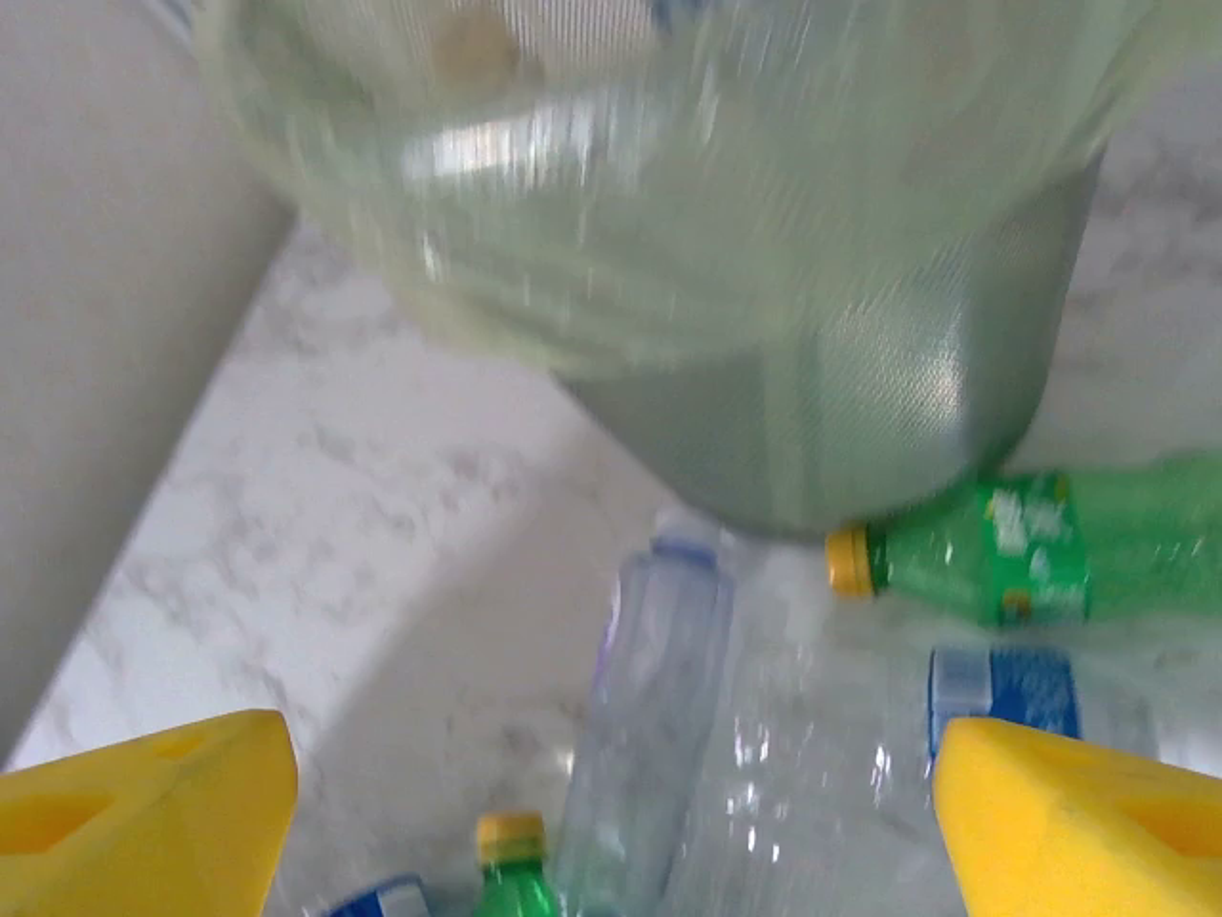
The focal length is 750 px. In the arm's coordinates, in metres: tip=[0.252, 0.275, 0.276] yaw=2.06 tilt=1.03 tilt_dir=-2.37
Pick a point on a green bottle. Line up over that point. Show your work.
Green bottle: at (1075, 545)
Spot straight below the gripper: (887, 865)
Offset right in the image ~ 0.089 m
Offset up in the image ~ 0.097 m
Image right, in the arm's axes = (cos(yaw), sin(yaw)) = (cos(2.06), sin(2.06)) = (-0.470, 0.883)
Image up, in the arm's axes = (-sin(yaw), cos(yaw)) = (-0.883, -0.470)
Move = offset right * image right + offset up * image up = 0.089 * (-0.470, 0.883) + 0.097 * (-0.883, -0.470) = (-0.127, 0.033) m
New position = tip + move = (0.252, 0.275) + (-0.127, 0.033) = (0.125, 0.308) m
Distance to move = sqrt((-0.127)**2 + 0.033**2) = 0.131 m
Lined up before moving (within 0.02 m)? 0.131 >= 0.02, so no
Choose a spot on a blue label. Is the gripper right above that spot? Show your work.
Blue label: at (1020, 686)
Spot straight below the gripper: (887, 865)
Offset right in the image ~ 0.059 m
Offset up in the image ~ 0.050 m
Image right, in the arm's axes = (cos(yaw), sin(yaw)) = (cos(2.06), sin(2.06)) = (-0.470, 0.883)
Image up, in the arm's axes = (-sin(yaw), cos(yaw)) = (-0.883, -0.470)
Move = offset right * image right + offset up * image up = 0.059 * (-0.470, 0.883) + 0.050 * (-0.883, -0.470) = (-0.072, 0.029) m
New position = tip + move = (0.252, 0.275) + (-0.072, 0.029) = (0.180, 0.304) m
Distance to move = sqrt((-0.072)**2 + 0.029**2) = 0.078 m
Lined up (within 0.02 m)? 0.078 >= 0.02, so no
